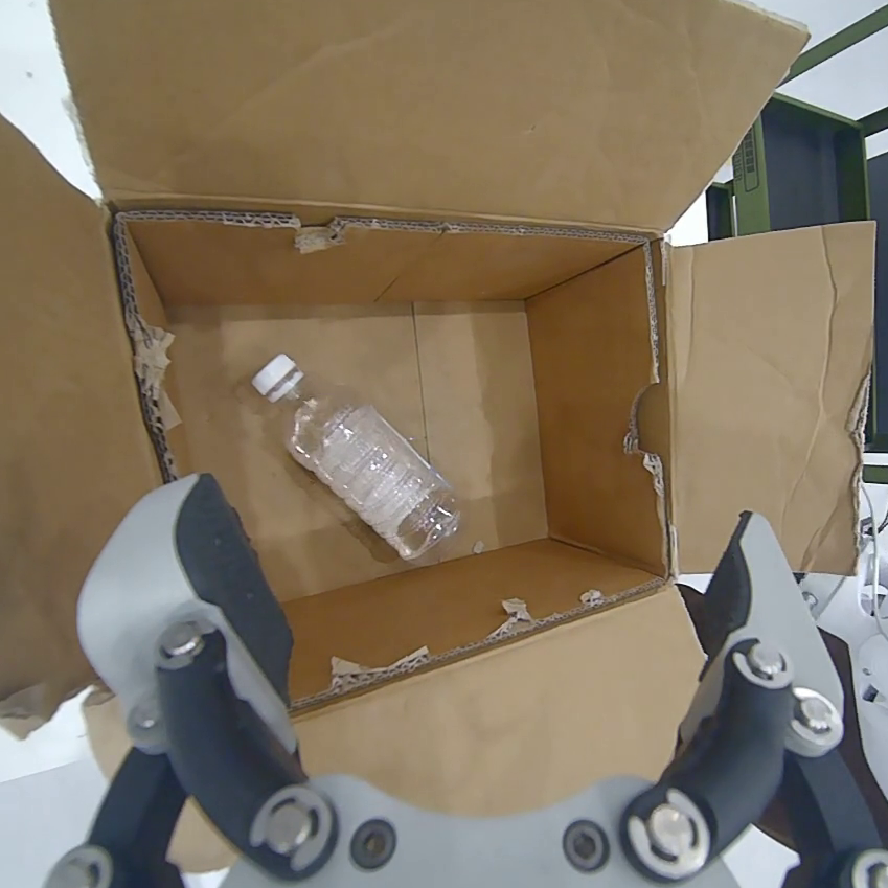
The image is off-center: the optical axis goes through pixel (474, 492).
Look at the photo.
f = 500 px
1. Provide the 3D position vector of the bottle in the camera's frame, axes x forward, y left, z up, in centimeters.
[36.5, 10.7, 4.1]
